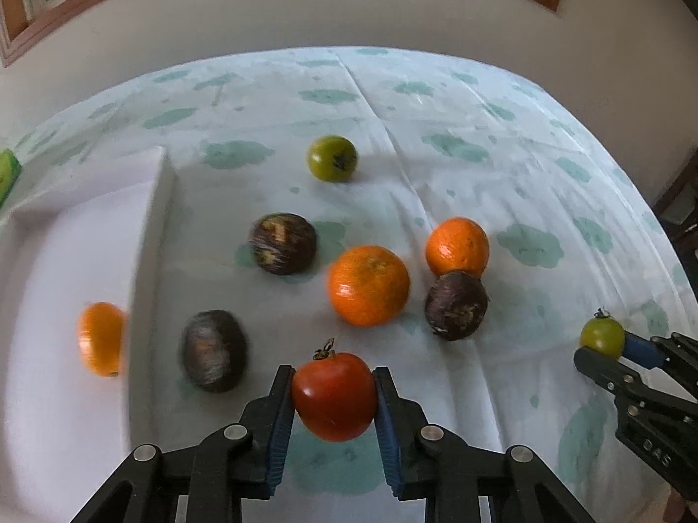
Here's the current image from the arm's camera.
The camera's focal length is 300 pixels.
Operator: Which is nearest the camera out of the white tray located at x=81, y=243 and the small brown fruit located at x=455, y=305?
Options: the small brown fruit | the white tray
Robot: the small brown fruit
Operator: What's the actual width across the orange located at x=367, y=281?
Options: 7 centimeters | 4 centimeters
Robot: 4 centimeters
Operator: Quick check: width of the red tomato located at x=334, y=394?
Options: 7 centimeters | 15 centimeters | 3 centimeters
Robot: 3 centimeters
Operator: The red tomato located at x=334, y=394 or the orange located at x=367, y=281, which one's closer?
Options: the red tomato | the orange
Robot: the red tomato
